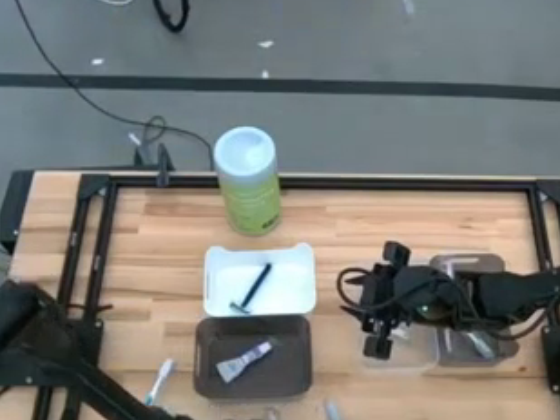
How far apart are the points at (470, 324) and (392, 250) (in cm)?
17.3
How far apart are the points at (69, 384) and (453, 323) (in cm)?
50.7
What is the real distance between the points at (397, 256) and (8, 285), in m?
0.533
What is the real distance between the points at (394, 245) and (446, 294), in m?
0.146
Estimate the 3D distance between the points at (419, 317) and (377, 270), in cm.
10.6
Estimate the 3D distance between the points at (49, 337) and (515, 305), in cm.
57.5
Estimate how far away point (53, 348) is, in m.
0.644
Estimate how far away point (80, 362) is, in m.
0.659
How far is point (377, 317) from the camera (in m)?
0.825
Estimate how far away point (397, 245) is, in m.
0.888
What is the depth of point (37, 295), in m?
0.675
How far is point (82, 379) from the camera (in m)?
0.660
